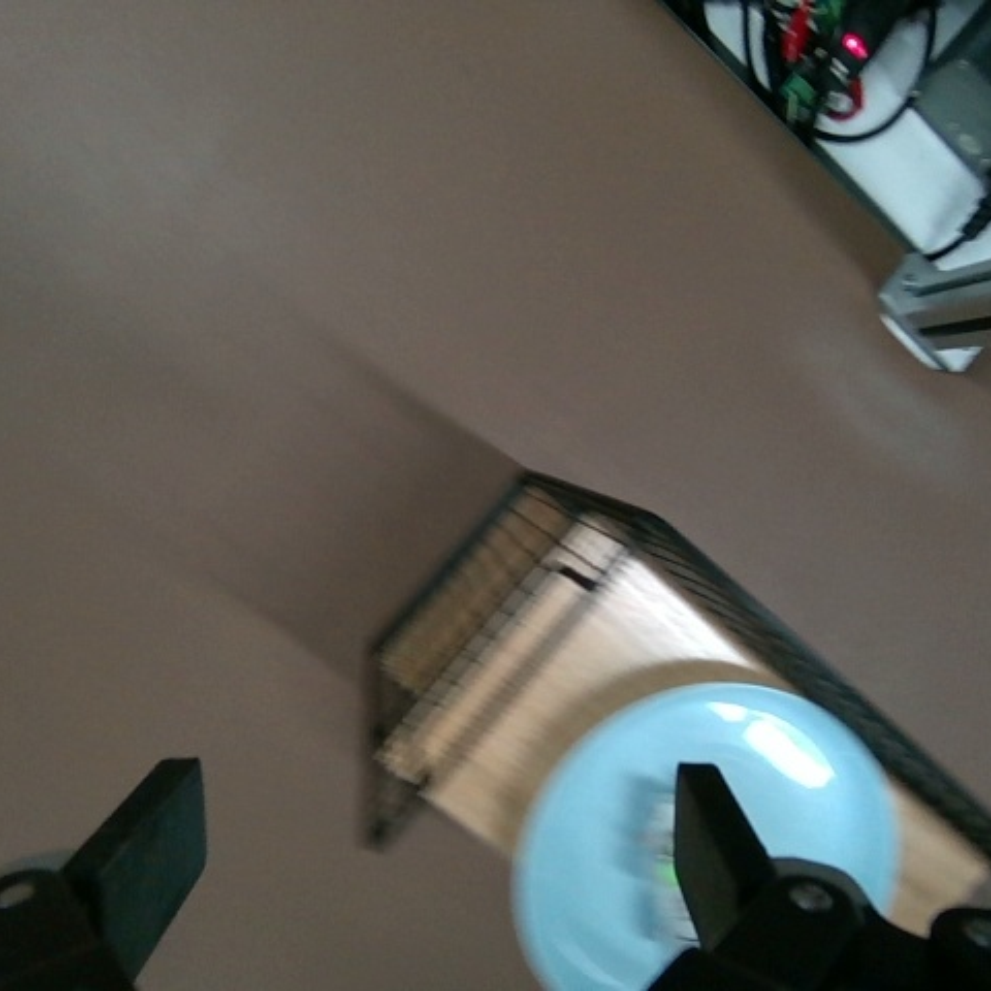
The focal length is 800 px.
* **Up/down to aim the gripper at the pale blue plate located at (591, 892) (camera frame):** down
* **sideways offset of the pale blue plate from fingertips:** 6 cm right
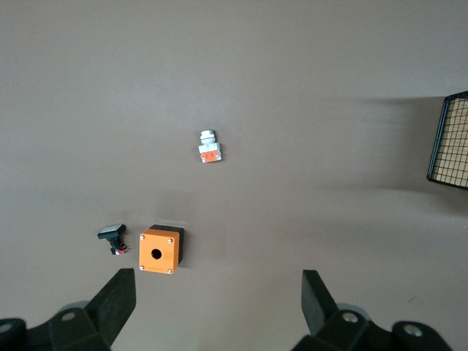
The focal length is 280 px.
* **sideways offset of the orange box located at (161, 241) from fingertips:** 14 cm left
